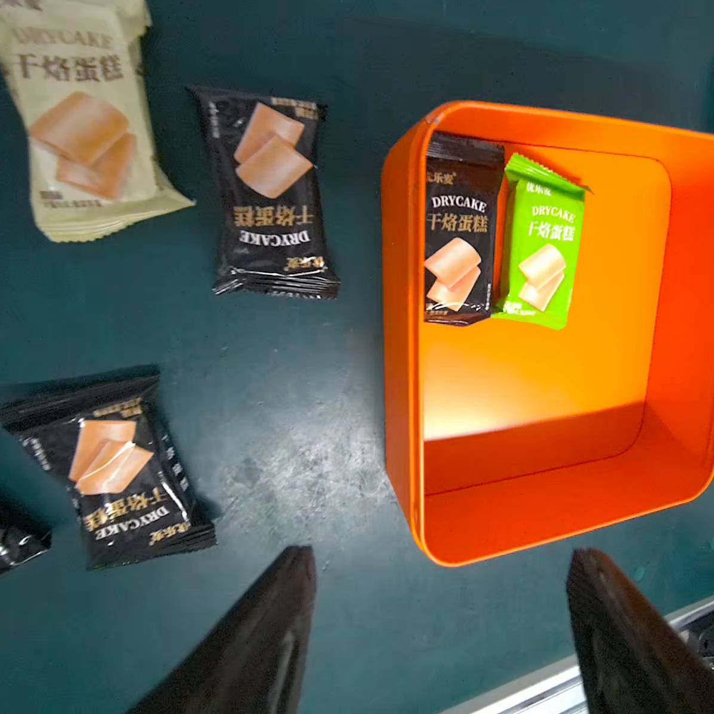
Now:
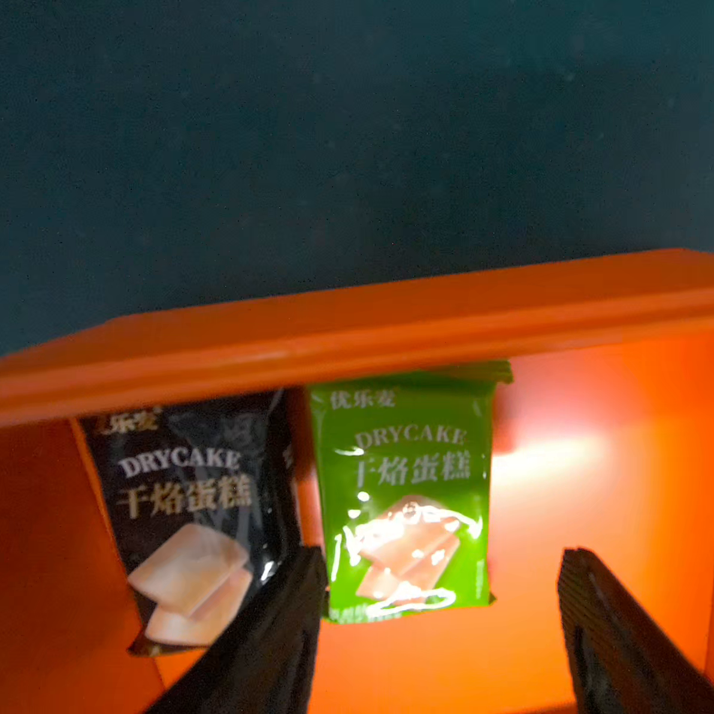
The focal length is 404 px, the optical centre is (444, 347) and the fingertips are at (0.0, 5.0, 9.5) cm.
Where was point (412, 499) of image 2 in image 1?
[549, 247]
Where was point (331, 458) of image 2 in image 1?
[520, 217]
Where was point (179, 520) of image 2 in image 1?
[453, 235]
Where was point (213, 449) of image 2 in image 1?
[475, 199]
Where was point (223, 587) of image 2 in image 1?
[467, 275]
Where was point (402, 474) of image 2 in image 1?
[547, 232]
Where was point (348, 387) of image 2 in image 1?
[535, 181]
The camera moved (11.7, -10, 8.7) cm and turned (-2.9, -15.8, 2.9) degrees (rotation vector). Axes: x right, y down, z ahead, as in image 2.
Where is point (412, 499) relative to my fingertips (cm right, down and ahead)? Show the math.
In image 1: (549, 247)
Lens distortion: small, but non-square pixels can throw off triangulation
Depth ≈ 10.1 cm
Right of the camera ≈ -0.8 cm
Down from the camera ≈ 3.6 cm
From the fingertips = (right, down, depth) − fingertips = (-0.8, 3.6, 10.1) − (0.0, 5.0, 9.5) = (-0.8, -1.4, 0.6) cm
Would the fingertips close on that exact spot? maybe
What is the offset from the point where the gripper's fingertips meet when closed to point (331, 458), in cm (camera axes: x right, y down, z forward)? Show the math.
In image 1: (520, 217)
Lens distortion: small
With the camera's turn undone = (520, 217) rotated by (2.9, 15.8, -2.9) degrees = (639, 173)
Shift in x = 639 − 331 = 308 px
Pixels from centre = 639 − 444 = 195 px
Depth = (focal length × move right − pixels from centre × move ahead) ÷ shift = (404 × 11.7 − 195 × 8.7) ÷ 308 = (4726.8 − 1696.5) ÷ 308 = 3030.3 ÷ 308 = 9.8 cm
Right of the camera ≈ -2.8 cm
Down from the camera ≈ 2.5 cm
From the fingertips = (right, down, depth) − fingertips = (-2.8, 2.5, 9.8) − (0.0, 5.0, 9.5) = (-2.8, -2.5, 0.3) cm
Would the fingertips close on that exact spot? no
